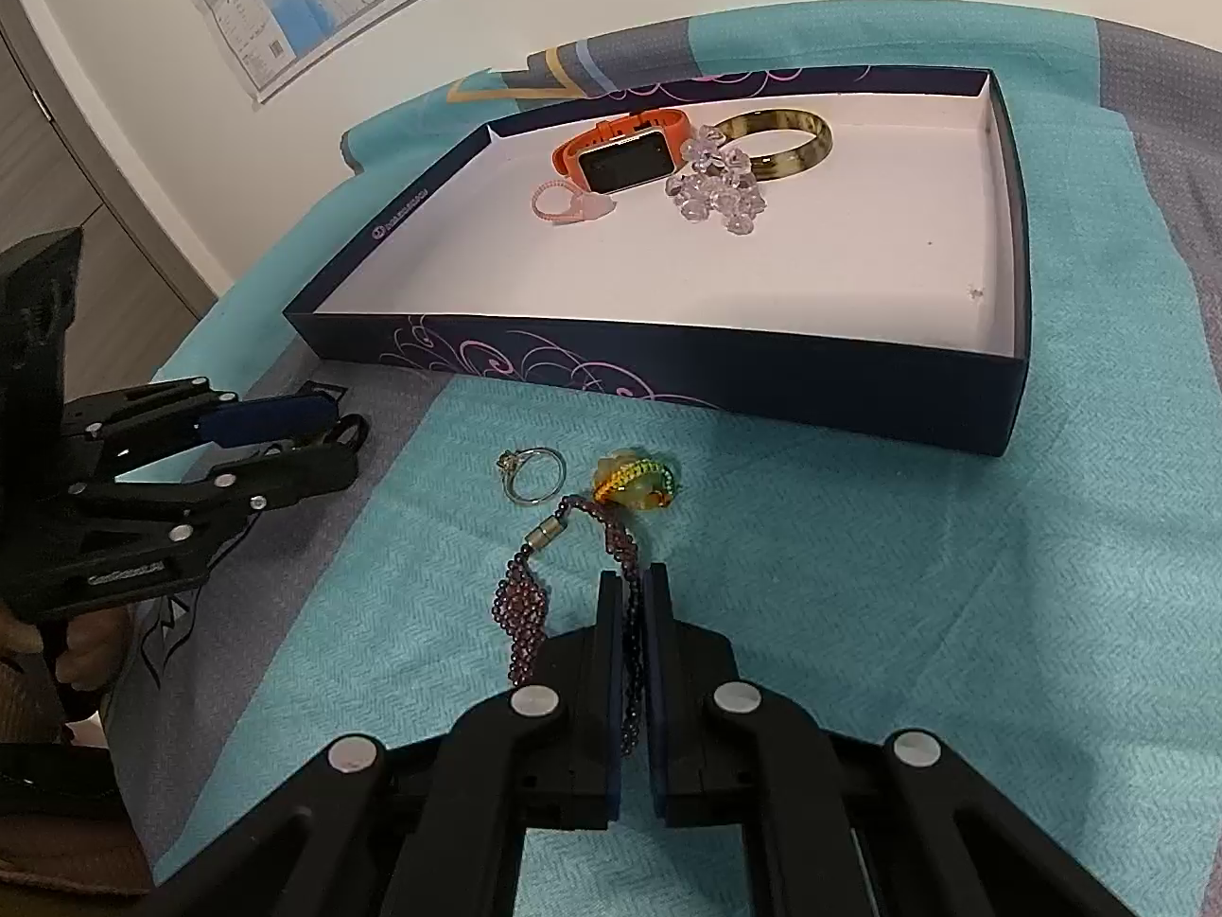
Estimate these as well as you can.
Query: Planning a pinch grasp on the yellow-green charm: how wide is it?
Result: The estimated width of the yellow-green charm is 0.015 m.
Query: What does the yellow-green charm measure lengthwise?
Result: The physical length of the yellow-green charm comes to roughly 0.021 m.
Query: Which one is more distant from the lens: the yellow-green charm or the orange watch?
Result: Checking the yellow-green charm against the orange watch, the farther from the camera turns out to be the orange watch.
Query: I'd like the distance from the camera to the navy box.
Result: The navy box is at a depth of 0.149 m.
